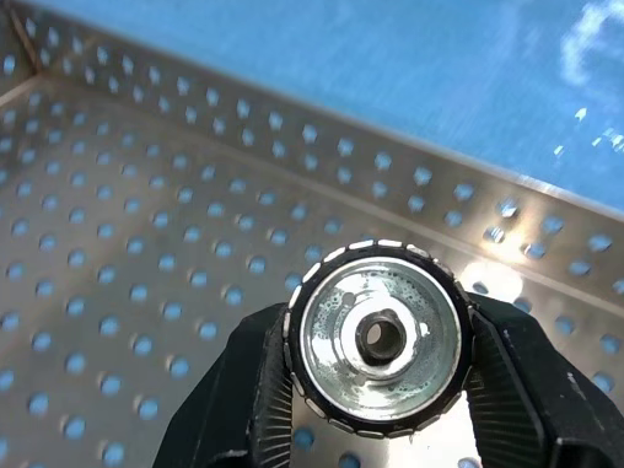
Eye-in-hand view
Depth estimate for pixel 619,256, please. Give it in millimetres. 154 millimetres
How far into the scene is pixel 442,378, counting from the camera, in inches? 4 inches
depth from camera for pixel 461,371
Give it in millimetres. 89 millimetres
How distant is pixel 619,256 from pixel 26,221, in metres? 0.22 metres
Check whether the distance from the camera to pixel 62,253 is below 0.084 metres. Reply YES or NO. NO
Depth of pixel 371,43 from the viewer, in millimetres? 257 millimetres
